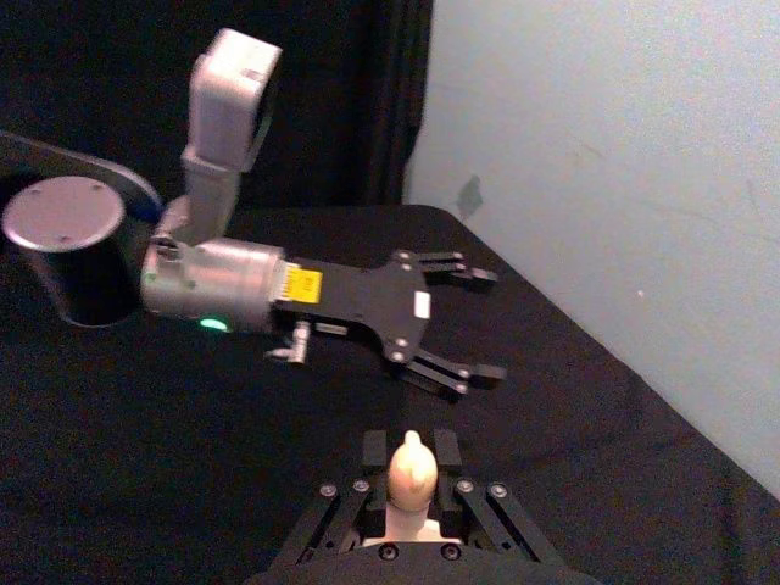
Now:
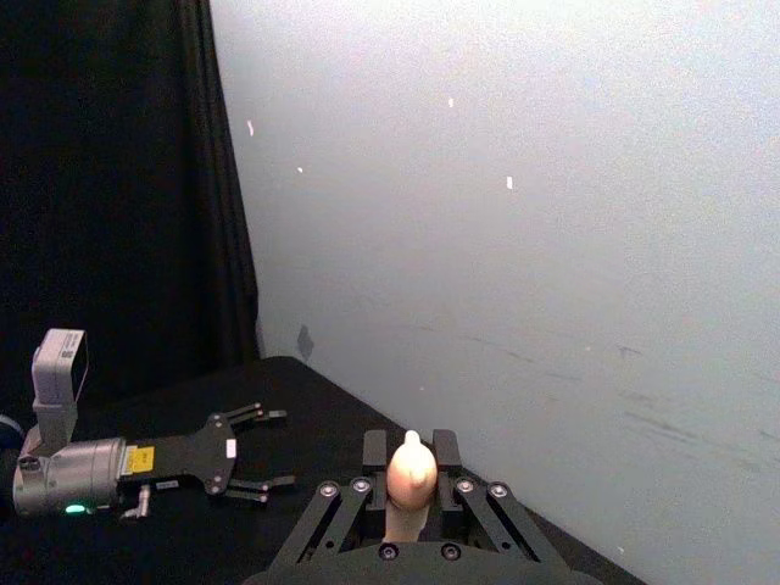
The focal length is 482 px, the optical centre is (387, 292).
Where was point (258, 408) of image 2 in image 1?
[459, 260]
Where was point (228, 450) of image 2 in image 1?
[417, 306]
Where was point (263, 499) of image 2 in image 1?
[461, 388]
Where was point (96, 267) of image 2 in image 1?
hidden
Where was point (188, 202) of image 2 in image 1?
out of view
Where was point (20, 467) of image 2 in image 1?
[154, 249]
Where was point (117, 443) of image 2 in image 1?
[277, 254]
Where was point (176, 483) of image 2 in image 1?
[343, 330]
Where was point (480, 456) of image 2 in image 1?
[708, 405]
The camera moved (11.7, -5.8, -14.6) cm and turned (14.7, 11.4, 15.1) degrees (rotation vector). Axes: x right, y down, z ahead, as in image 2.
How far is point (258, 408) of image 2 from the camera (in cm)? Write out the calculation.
Same point in image 1: (459, 260)
Lens distortion: small
Without the rotation = (459, 260) rotated by (-14.7, -11.4, -15.1) degrees = (369, 378)
Disparity in x = 369 - 258 = 111 px
Pixels from centre = 369 - 387 = -18 px
Depth = (focal length × move right - pixels from centre × move ahead) / disparity = (482 × 11.7 - (-18) × (-14.6)) / 111 = (5639.4 - 262.8) / 111 = 5376.6 / 111 = 48.4 cm
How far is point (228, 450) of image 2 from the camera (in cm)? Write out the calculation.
Same point in image 1: (417, 306)
Lens distortion: small
Without the rotation = (417, 306) rotated by (-14.7, -11.4, -15.1) degrees = (340, 437)
Disparity in x = 340 - 228 = 112 px
Pixels from centre = 340 - 387 = -47 px
Depth = (focal length × move right - pixels from centre × move ahead) / disparity = (482 × 11.7 - (-47) × (-14.6)) / 112 = (5639.4 - 686.2) / 112 = 4953.2 / 112 = 44.2 cm
